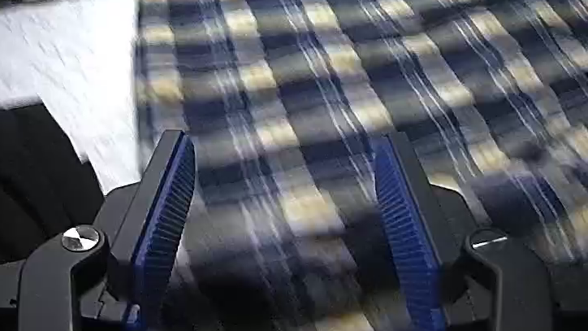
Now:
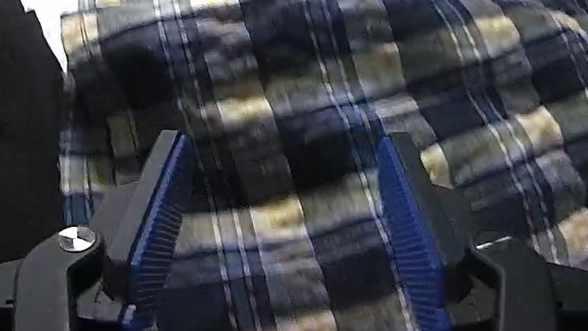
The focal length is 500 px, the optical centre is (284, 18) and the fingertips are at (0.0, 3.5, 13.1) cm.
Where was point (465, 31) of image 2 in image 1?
[559, 229]
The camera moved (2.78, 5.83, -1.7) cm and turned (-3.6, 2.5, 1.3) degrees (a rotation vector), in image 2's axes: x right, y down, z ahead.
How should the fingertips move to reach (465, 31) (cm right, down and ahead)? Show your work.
In image 1: (559, 229)
Lens distortion: too large to triangulate
Depth ~ 17.2 cm
Right of the camera ~ 6.5 cm
Down from the camera ~ 0.5 cm
From the fingertips = (right, down, depth) - fingertips = (6.5, 0.5, 17.2) - (0.0, 3.5, 13.1) = (6.5, -3.0, 4.1) cm
Between the fingers? no
